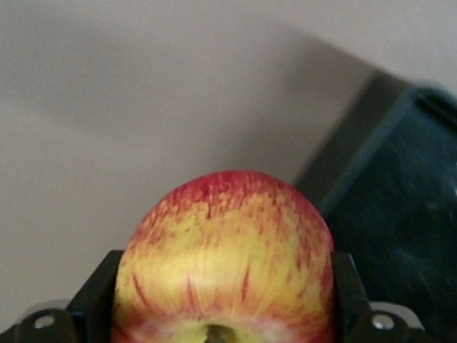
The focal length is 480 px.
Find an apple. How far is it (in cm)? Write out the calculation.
Pixel: (225, 286)
Edge pixels: (116, 284), (332, 284)
Size in pixels = 332 - 116 = 216 px
Physical size: about 5.9 cm
Distance = focal length * physical size / size in pixels = 480 * 5.9 / 216 = 13.1 cm
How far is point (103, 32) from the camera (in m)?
0.34
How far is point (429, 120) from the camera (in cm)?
34.8
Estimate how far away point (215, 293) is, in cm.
11.9
